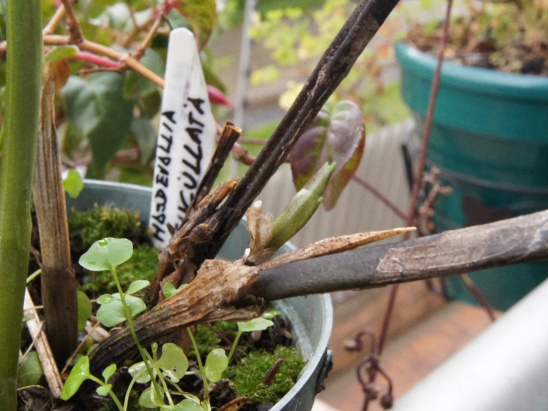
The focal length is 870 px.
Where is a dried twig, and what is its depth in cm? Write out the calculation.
Location: (42, 347)
Opposite edges: (25, 289), (58, 397)
Size in pixels = √((58 − 25)² + (397 − 289)²) = 113 px
Physical size ≈ 3.5 cm
Distance = focal length × physical size / size in pixels = 870 × 3.5 / 113 = 26.9 cm
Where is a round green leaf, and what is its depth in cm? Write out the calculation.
Location: (107, 254)
Opposite edges: (79, 263), (132, 245)
Size in pixels = √((132 − 79)² + (263 − 245)²) = 56 px
Physical size ≈ 1.5 cm
Distance = focal length × physical size / size in pixels = 870 × 1.5 / 56 = 23.3 cm
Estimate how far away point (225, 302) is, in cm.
22.2
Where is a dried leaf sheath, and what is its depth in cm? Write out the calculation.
Location: (55, 232)
Opposite edges: (45, 67), (62, 361)
Size in pixels = √((62 − 45)² + (361 − 67)²) = 294 px
Physical size ≈ 8.9 cm
Distance = focal length × physical size / size in pixels = 870 × 8.9 / 294 = 26.3 cm
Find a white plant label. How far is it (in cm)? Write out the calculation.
Location: (181, 135)
Opposite edges: (164, 245), (190, 31)
Size in pixels = √((190 − 164)² + (245 − 31)²) = 216 px
Physical size ≈ 7.6 cm
Distance = focal length × physical size / size in pixels = 870 × 7.6 / 216 = 30.6 cm
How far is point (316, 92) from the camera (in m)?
0.233
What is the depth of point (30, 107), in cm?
21.7
